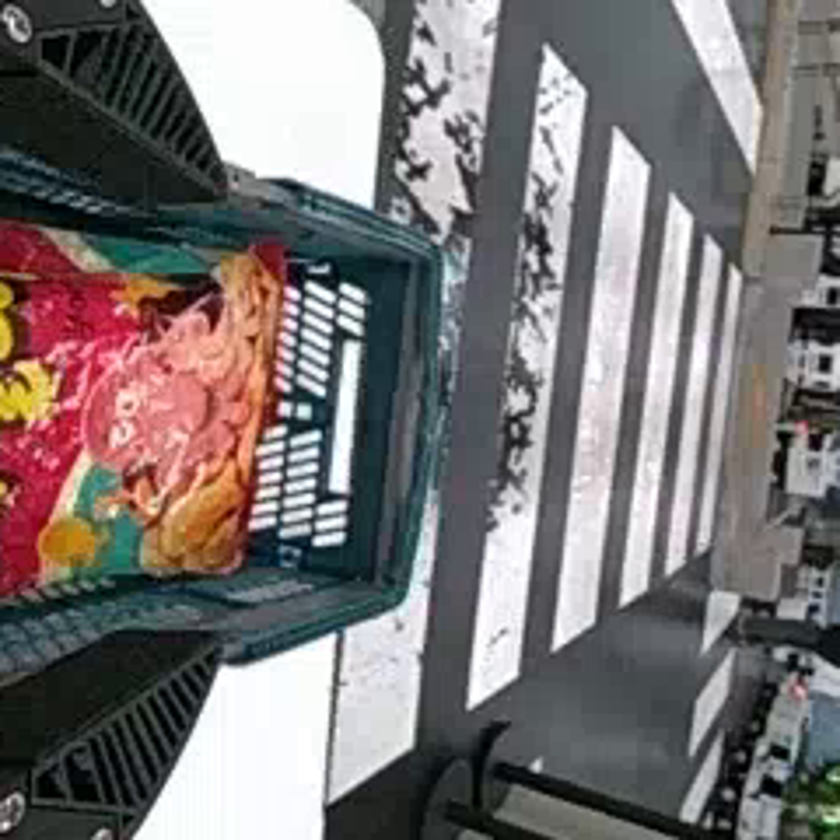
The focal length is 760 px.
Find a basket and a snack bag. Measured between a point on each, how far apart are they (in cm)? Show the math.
Basket: at (379, 274), depth ≈ 42.7 cm
Snack bag: at (78, 400), depth ≈ 29.2 cm
Offset in the image plane ≈ 11.9 cm
Depth offset = 42.7 - 29.2 = 13.5 cm
Total distance = sqrt(offset in the image plane^2 + depth offset^2) = sqrt(11.9^2 + 13.5^2) = 18.0 cm
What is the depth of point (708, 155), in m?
4.70
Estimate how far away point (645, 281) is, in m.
3.82
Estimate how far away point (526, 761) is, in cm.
315.2
